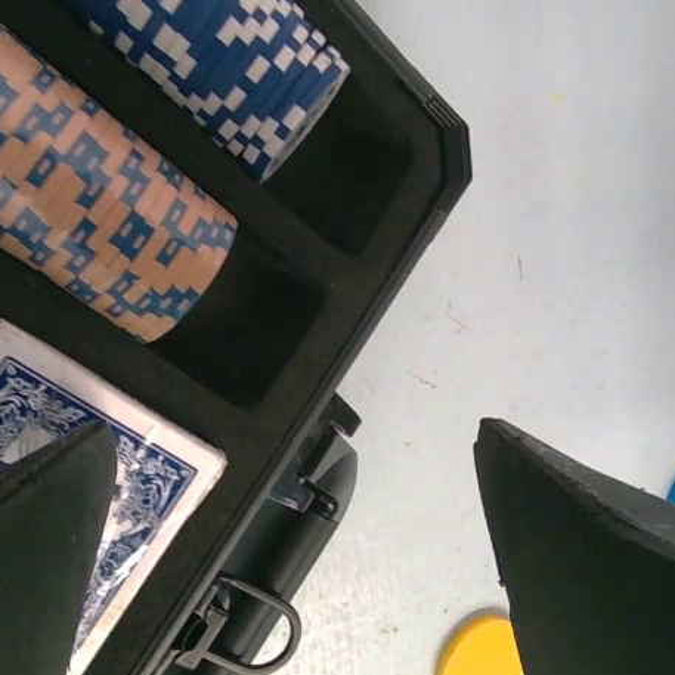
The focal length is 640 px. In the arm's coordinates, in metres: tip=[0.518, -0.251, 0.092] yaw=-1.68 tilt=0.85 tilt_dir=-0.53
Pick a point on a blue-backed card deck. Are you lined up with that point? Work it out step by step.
Blue-backed card deck: at (25, 406)
Spot straight below the gripper: (250, 411)
Error right in the image ≈ -0.057 m
Error up in the image ≈ 0.007 m
Image right, in the arm's axes = (cos(yaw), sin(yaw)) = (cos(-1.68), sin(-1.68)) = (-0.109, -0.994)
Image up, in the arm's axes = (-sin(yaw), cos(yaw)) = (0.994, -0.109)
Move = error right × image right + error up × image up = -0.057 × (-0.109, -0.994) + 0.007 × (0.994, -0.109) = (0.013, 0.056) m
Target = tip + move = (0.518, -0.251) + (0.013, 0.056) = (0.531, -0.195) m
Distance to move = √(0.013² + 0.056²) = 0.057 m
Lined up (within 0.02 m)? 0.057 ≥ 0.02, so no
